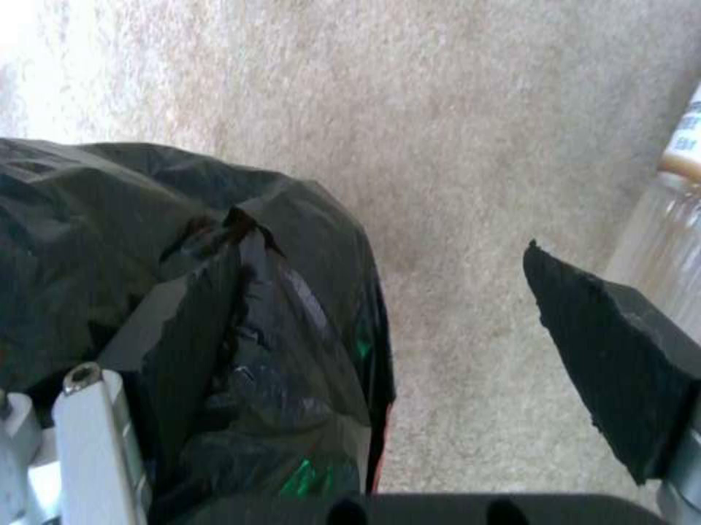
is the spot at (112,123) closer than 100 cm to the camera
yes
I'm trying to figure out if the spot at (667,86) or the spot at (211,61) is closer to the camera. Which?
the spot at (667,86)
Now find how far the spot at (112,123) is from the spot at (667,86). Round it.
60 cm
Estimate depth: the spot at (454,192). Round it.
29 cm
